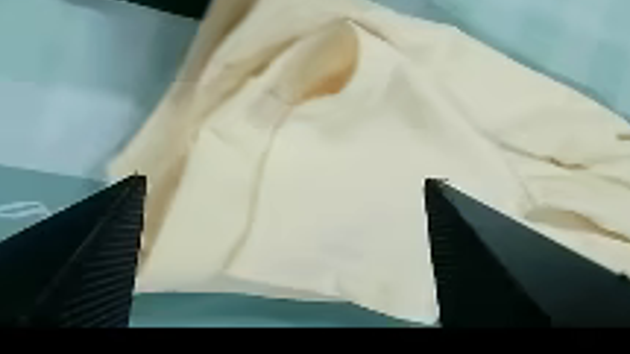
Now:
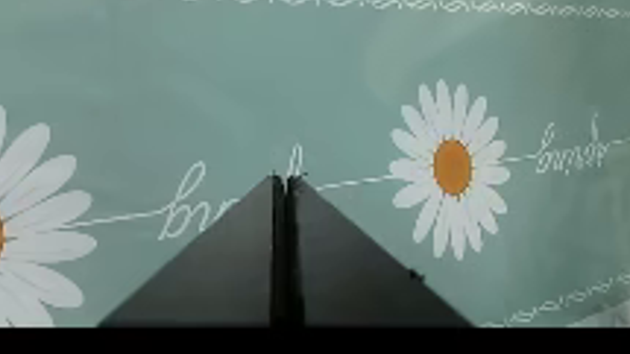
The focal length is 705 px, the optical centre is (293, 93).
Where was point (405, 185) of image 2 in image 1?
out of view
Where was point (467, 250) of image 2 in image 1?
out of view
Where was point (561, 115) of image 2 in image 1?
out of view
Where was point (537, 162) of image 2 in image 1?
out of view
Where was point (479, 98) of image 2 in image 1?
out of view
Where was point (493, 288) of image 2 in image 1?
out of view
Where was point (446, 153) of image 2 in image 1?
out of view
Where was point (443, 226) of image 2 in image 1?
out of view
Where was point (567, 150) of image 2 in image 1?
out of view
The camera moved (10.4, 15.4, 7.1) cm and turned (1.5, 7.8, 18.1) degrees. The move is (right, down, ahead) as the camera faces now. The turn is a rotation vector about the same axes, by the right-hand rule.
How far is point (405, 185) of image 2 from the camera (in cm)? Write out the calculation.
In image 1: out of view, so can't triangulate
Estimated depth ≈ 45.3 cm
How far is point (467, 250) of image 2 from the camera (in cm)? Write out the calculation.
In image 1: out of view, so can't triangulate
Estimated depth ≈ 48.0 cm
